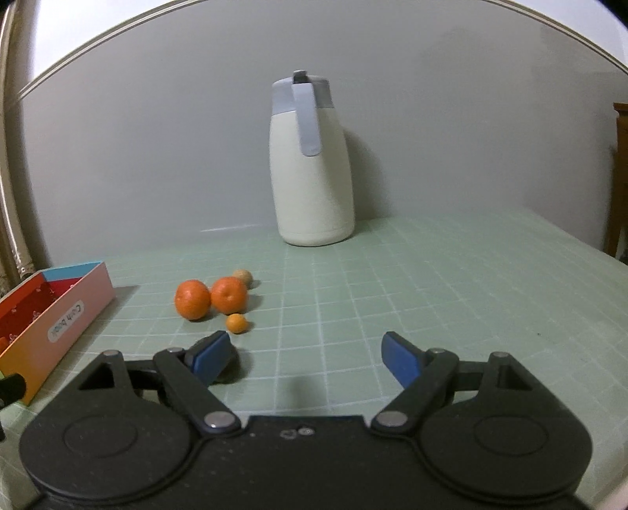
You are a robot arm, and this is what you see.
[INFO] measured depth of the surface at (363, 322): 270 mm
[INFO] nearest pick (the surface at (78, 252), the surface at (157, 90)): the surface at (157, 90)
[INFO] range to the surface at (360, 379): 205 mm
